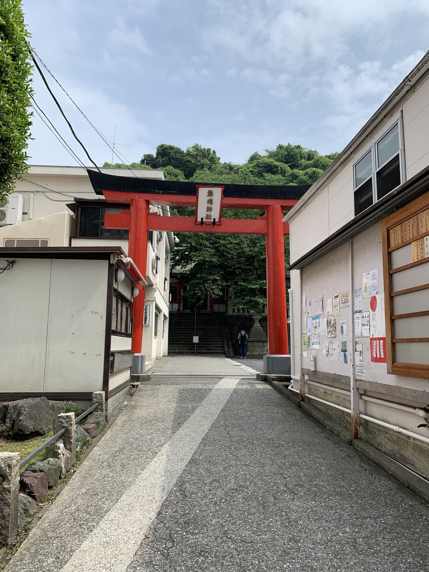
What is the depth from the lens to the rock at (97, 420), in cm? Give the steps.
Edge pixels: (86, 420), (105, 420)
Actual size across the line of sight ≈ 31.3 cm
Size in the image = 105 - 86 = 19 px
Focal length ≈ 400 px
Depth = focal length · actual size / size in the image = 400 · 31.3 / 19 = 658.9 cm
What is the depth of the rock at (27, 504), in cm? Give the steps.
Edge pixels: (27, 495), (27, 517)
Actual size across the line of sight ≈ 19.4 cm
Size in the image = 517 - 495 = 22 px
Depth = focal length · actual size / size in the image = 400 · 19.4 / 22 = 352.7 cm
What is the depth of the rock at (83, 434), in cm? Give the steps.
Edge pixels: (81, 426), (81, 442)
Actual size across the line of sight ≈ 23.2 cm
Size in the image = 442 - 426 = 16 px
Depth = focal length · actual size / size in the image = 400 · 23.2 / 16 = 580.0 cm
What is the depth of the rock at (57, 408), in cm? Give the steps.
Edge pixels: (56, 400), (56, 417)
Actual size across the line of sight ≈ 26.8 cm
Size in the image = 417 - 400 = 17 px
Depth = focal length · actual size / size in the image = 400 · 26.8 / 17 = 630.6 cm
